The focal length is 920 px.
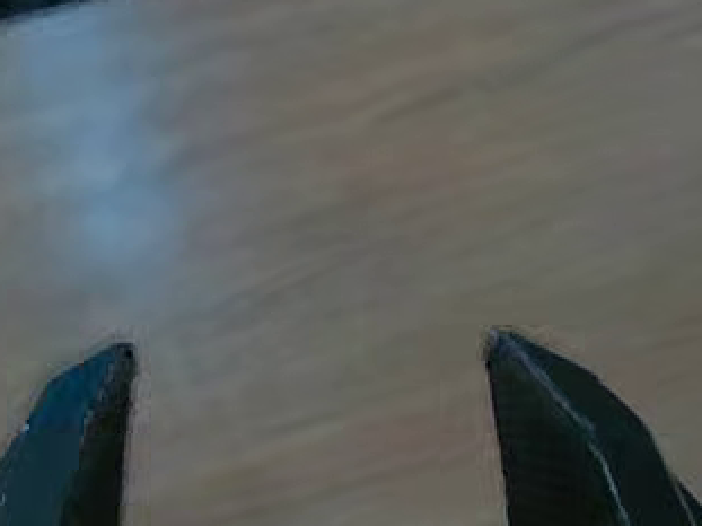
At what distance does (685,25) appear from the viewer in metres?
0.455

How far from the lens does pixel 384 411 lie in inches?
10.74

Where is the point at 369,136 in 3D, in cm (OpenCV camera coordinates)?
(0.7, -5.3, 39.6)

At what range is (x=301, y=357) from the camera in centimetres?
29.3

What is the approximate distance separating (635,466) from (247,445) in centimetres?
19.2

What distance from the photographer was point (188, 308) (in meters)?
0.313

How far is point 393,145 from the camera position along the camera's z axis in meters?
0.390

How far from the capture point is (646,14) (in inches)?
18.35

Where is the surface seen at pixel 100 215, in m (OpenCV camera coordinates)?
(-0.099, -0.019, 0.359)

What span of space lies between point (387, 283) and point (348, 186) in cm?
6.2

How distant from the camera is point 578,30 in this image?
458 millimetres

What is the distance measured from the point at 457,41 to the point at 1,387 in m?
0.277

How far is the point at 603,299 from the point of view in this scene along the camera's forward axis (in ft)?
1.010

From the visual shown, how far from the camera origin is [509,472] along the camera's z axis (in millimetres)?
106

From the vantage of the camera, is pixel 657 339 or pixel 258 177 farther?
pixel 258 177

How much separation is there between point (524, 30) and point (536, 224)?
0.513ft

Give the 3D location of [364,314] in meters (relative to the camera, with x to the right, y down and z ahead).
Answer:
(0.004, 0.017, 0.308)

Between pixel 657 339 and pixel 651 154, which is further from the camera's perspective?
pixel 651 154

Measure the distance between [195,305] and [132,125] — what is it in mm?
133

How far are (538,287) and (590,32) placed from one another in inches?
7.56
